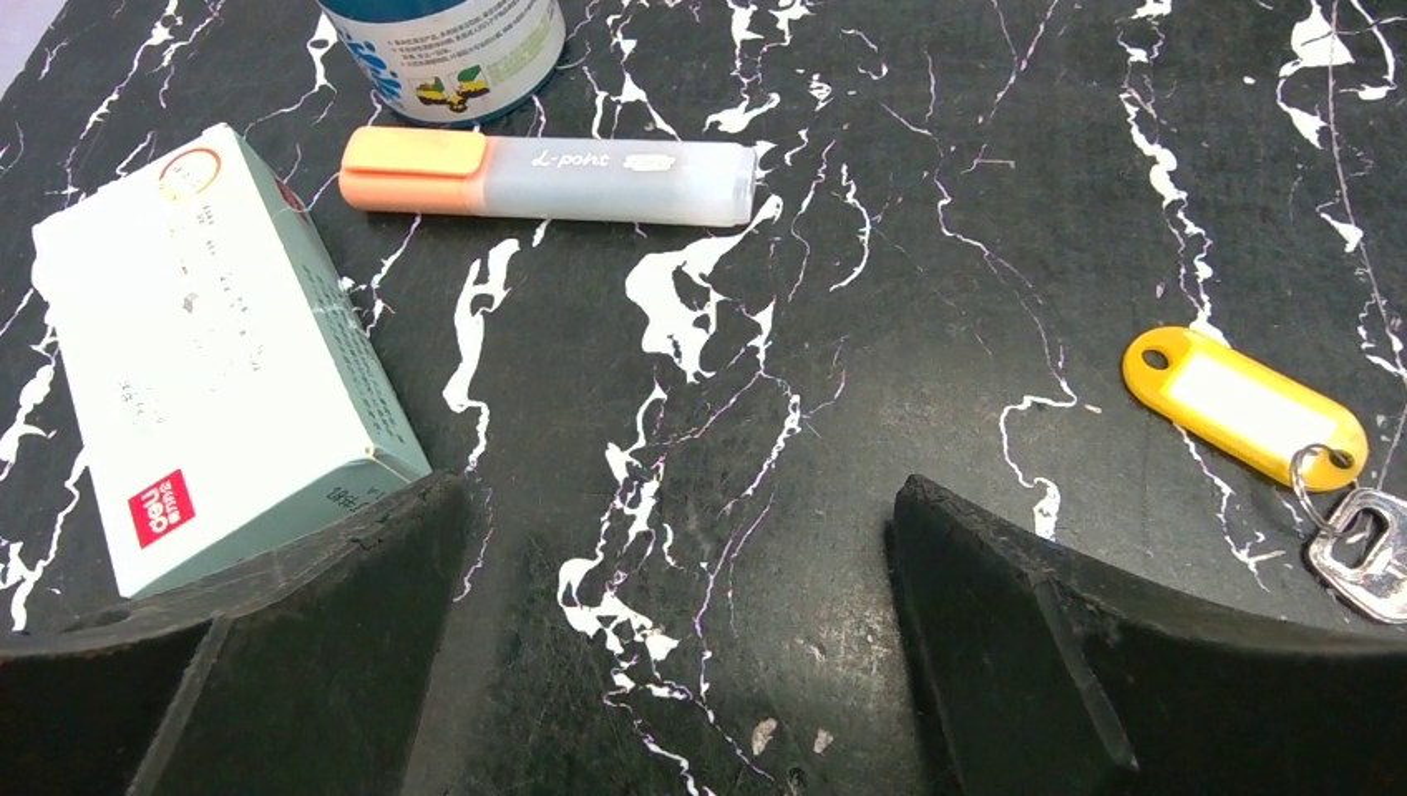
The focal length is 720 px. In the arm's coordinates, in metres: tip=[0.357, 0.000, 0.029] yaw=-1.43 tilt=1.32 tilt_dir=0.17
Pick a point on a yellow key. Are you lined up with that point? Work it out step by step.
Yellow key: at (1198, 382)
Spot straight below the gripper: (687, 511)
Offset right in the image ~ 0.114 m
Offset up in the image ~ 0.023 m
Image right, in the arm's axes = (cos(yaw), sin(yaw)) = (cos(-1.43), sin(-1.43)) = (0.140, -0.990)
Image up, in the arm's axes = (-sin(yaw), cos(yaw)) = (0.990, 0.140)
Move = offset right * image right + offset up * image up = 0.114 * (0.140, -0.990) + 0.023 * (0.990, 0.140) = (0.039, -0.110) m
Goal = tip + move = (0.357, 0.000) + (0.039, -0.110) = (0.396, -0.110) m
Length of the move = sqrt(0.039**2 + (-0.110)**2) = 0.117 m
Lined up (within 0.02 m)? 0.117 >= 0.02, so no
